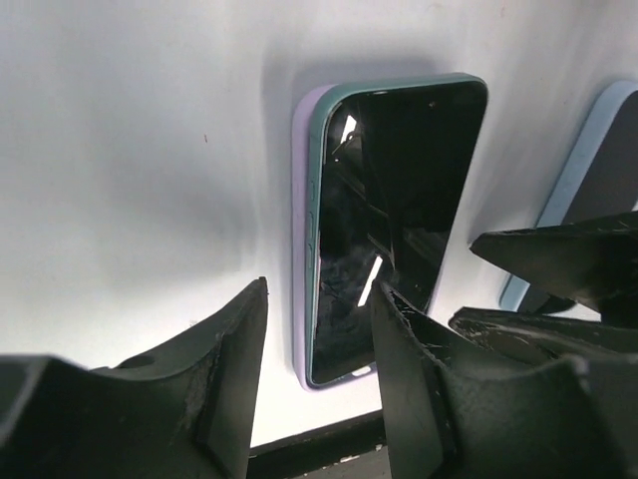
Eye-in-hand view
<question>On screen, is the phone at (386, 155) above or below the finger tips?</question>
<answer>In the frame, the phone at (386, 155) is above the finger tips.</answer>
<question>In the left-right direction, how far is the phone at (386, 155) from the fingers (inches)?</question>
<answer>I'd say 1.0 in to the right.</answer>
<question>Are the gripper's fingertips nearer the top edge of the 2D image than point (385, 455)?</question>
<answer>Yes.</answer>
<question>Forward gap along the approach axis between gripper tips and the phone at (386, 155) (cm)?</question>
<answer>About 3.0 cm along the axis.</answer>
